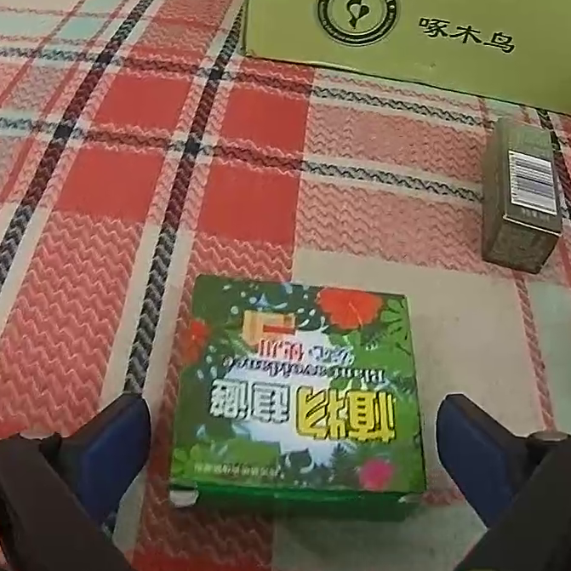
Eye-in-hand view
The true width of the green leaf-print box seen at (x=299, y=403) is 6 centimetres.
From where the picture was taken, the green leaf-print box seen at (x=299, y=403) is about 14 centimetres away.
